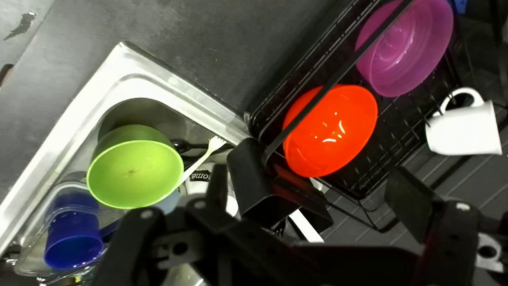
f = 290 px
I'm curious how wide the green bowl seen at (135, 173) is. ~14.4 cm
